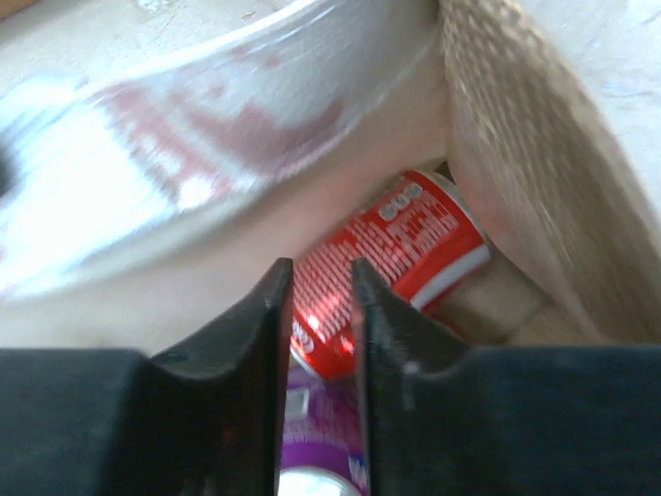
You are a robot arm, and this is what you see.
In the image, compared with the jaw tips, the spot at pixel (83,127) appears higher.
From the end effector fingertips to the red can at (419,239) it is 3 inches.
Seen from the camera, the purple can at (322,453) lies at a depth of 8 inches.
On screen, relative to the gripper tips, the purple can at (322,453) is lower.
